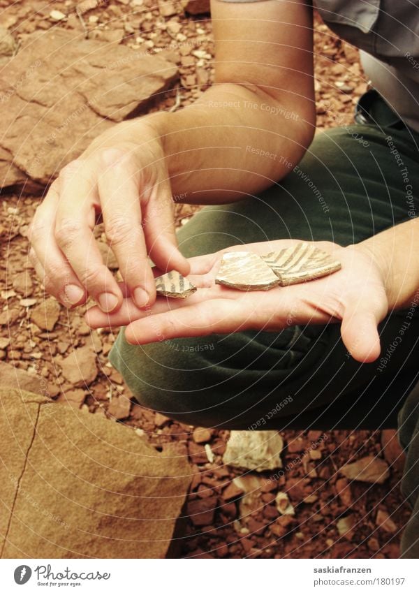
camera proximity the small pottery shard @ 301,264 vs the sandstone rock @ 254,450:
small pottery shard
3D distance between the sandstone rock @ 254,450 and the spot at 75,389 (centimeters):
15.0
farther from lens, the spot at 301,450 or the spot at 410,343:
spot at 301,450
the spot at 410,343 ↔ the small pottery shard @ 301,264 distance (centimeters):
11.3
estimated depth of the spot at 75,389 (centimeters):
76.3
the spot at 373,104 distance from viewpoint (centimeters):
76.4
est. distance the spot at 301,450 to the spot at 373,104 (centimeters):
28.1
